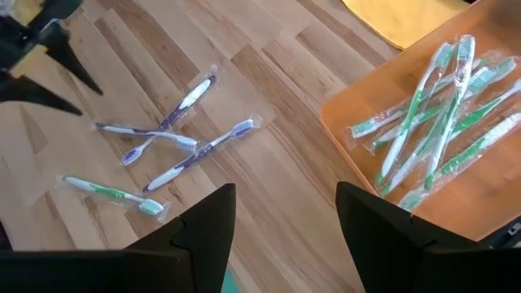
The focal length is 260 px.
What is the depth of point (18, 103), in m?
0.46
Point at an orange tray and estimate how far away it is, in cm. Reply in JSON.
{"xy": [475, 204], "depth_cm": 29.1}
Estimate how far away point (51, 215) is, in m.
0.40
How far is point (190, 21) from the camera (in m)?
0.42
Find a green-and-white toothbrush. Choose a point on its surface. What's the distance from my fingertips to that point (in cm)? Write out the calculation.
Where the fingertips would meet: pixel (290, 191), depth ≈ 10.9 cm
Green-and-white toothbrush: pixel (440, 60), depth ≈ 30.2 cm
Forward = object depth - fingertip depth = 30.2 - 10.9 = 19.3 cm
Right of the fingertips ≈ 19.2 cm
Down from the fingertips ≈ -11.8 cm
Distance = sqrt(forward^2 + right^2 + down^2) = sqrt(19.3^2 + 19.2^2 + (-11.8)^2) = 29.7 cm
